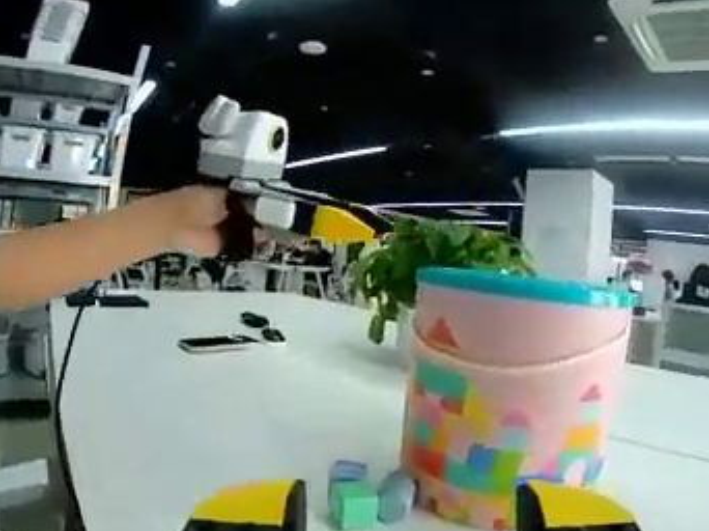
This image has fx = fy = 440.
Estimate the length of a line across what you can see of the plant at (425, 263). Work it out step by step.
True span ≈ 27.5 cm
Edges: (363, 292), (495, 232)
Span in pixels = sqrt((495 - 363)^2 + (292 - 232)^2) = 145 px
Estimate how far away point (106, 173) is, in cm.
212.0
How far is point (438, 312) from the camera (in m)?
0.337
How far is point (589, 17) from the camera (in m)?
2.206
